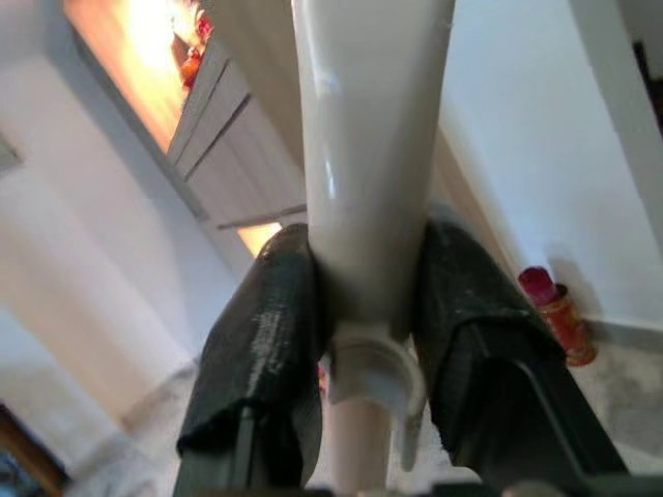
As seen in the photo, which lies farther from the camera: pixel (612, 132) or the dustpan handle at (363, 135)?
pixel (612, 132)
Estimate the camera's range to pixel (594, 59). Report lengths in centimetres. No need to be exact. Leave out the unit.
85
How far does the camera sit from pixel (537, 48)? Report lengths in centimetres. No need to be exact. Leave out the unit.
91
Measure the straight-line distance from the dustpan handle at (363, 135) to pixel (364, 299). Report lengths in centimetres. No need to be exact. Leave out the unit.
3
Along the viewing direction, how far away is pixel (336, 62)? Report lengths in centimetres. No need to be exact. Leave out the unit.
6
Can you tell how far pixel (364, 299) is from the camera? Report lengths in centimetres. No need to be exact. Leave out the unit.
7
